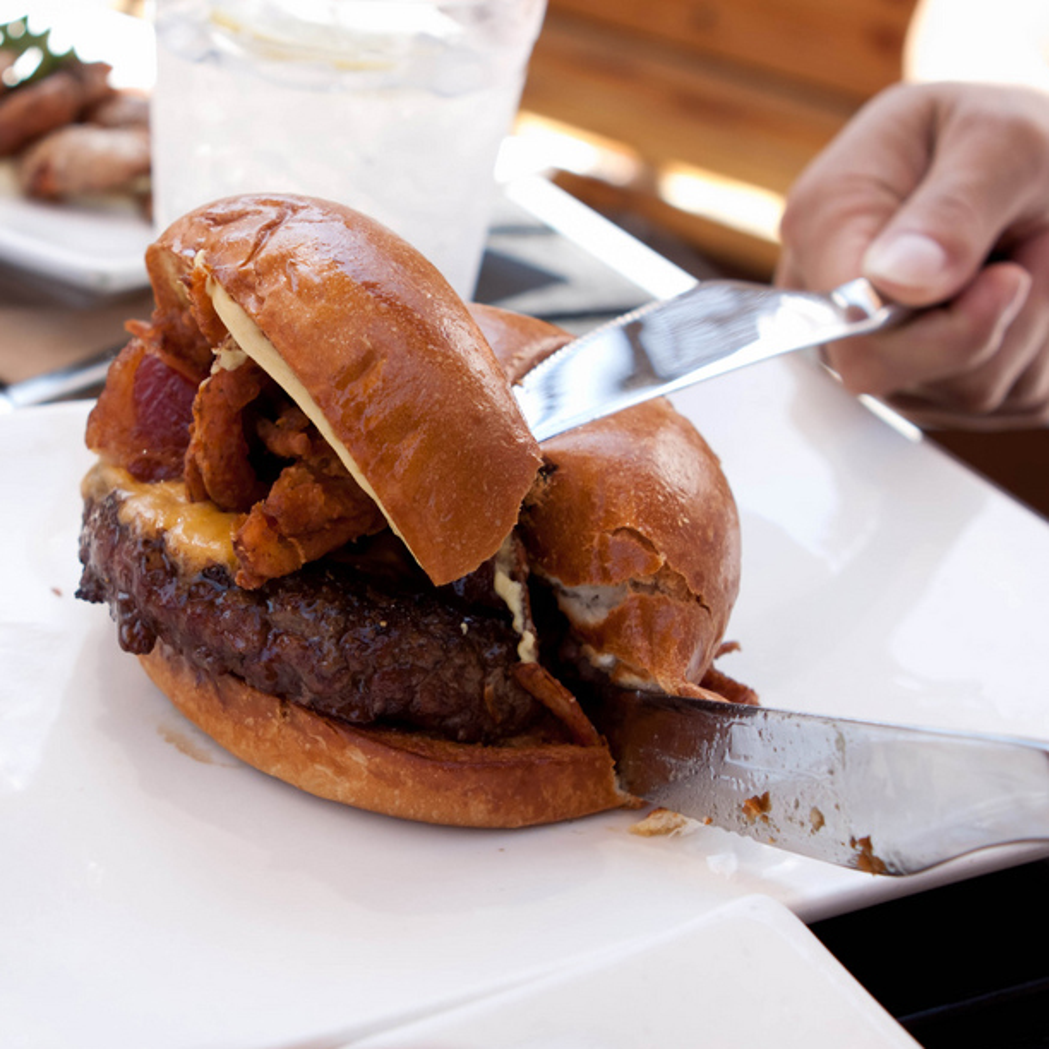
> Depth to the knife seen at (689, 347), please.
a) 300.9 cm b) 76.6 cm c) 38.6 cm d) 151.8 cm
c) 38.6 cm
> Please estimate how far the point at (636, 623) lies from the bottom bun seen at (389, 758).
a) 16.4 cm b) 9.2 cm c) 5.1 cm
c) 5.1 cm
> depth from camera for the bottom bun seen at (389, 758)
a) 20.9 cm b) 32.4 cm
b) 32.4 cm
> In terms of distance to the camera, which is greater: the toasted brioche bun top seen at (362, 360) or the point at (1034, 659)?
a) the point at (1034, 659) b) the toasted brioche bun top seen at (362, 360)
a) the point at (1034, 659)
> Checking: how far is the beef patty seen at (324, 635) from my camera right now?
a) 17.7 cm b) 57.0 cm c) 31.8 cm
c) 31.8 cm
> Where along the depth axis is the burger seen at (391, 525), counting from the camera?
a) 13.8 cm b) 6.3 cm c) 30.3 cm
c) 30.3 cm
> Say the depth of the point at (35, 796).
a) 15.0 cm b) 32.2 cm c) 147.5 cm d) 68.9 cm
b) 32.2 cm
> If you stretched a string from the point at (35, 796) straight to the beef patty seen at (324, 635), how long would it be?
a) 5.9 cm b) 8.8 cm
a) 5.9 cm
